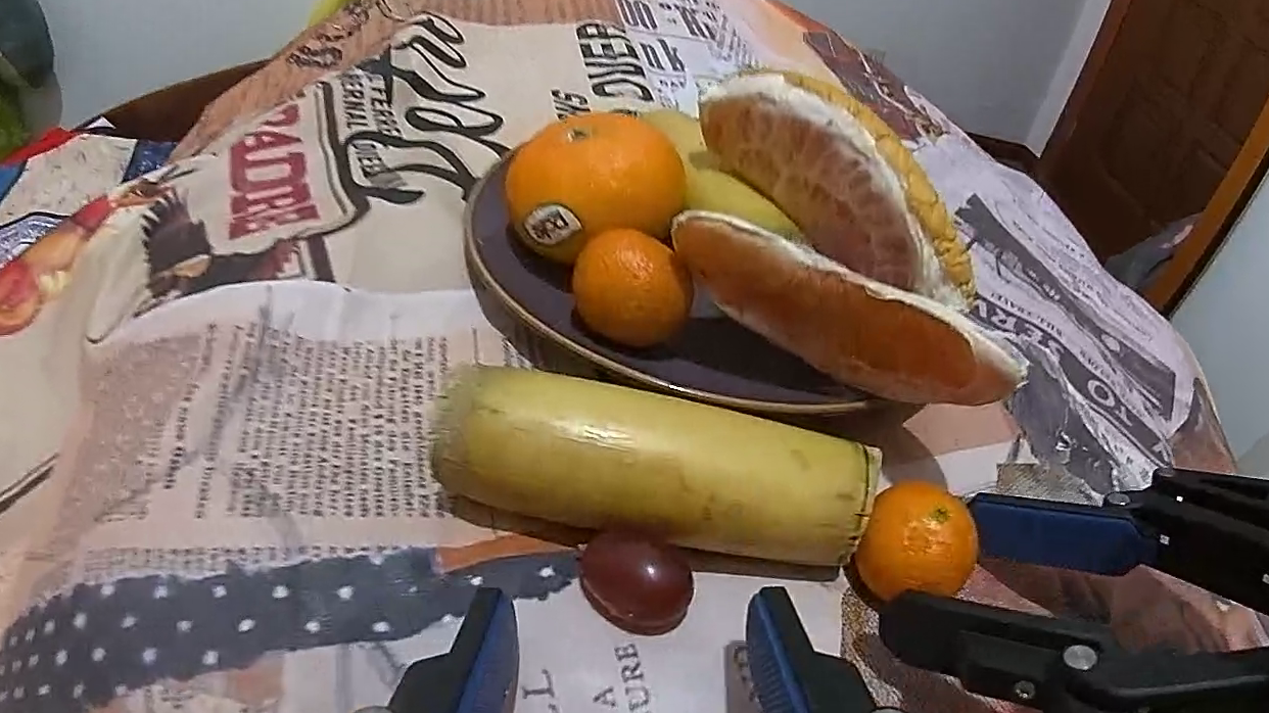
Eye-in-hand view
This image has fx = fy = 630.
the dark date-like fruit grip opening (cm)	2.6
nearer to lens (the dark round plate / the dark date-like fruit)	dark date-like fruit
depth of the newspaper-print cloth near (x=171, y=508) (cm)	13.0
